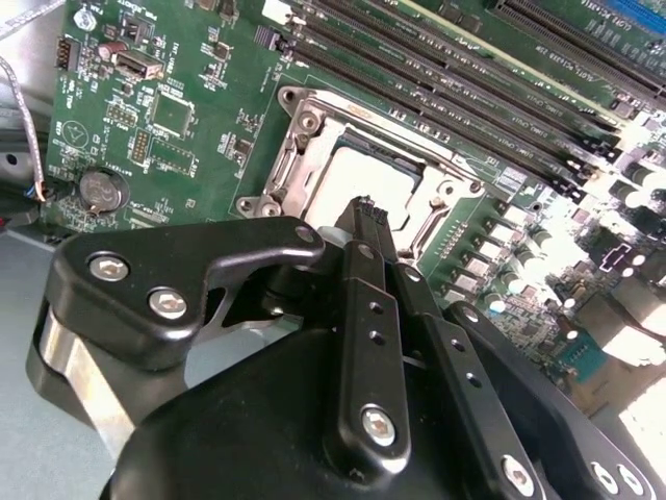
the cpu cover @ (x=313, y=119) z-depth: 0.175 m
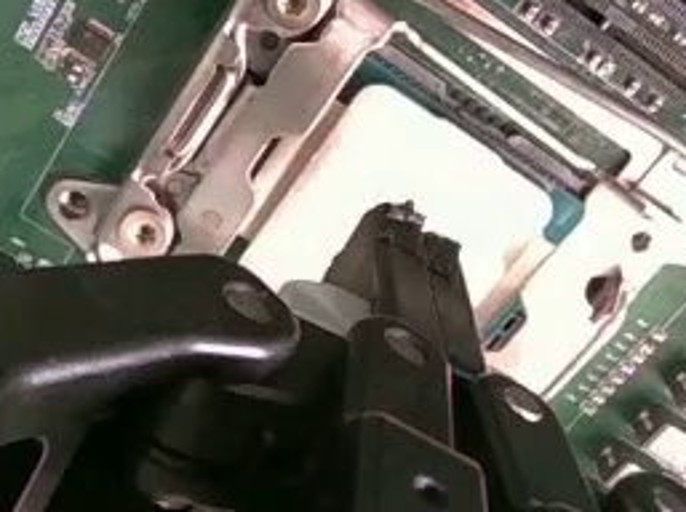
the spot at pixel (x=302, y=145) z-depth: 0.171 m
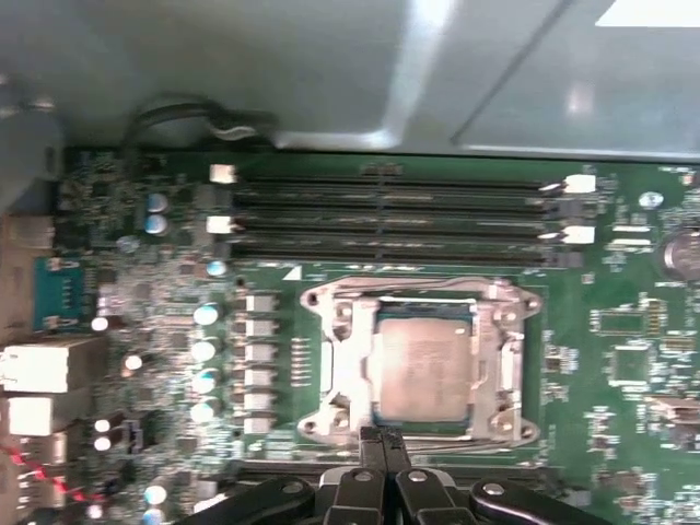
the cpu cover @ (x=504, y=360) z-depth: 0.182 m
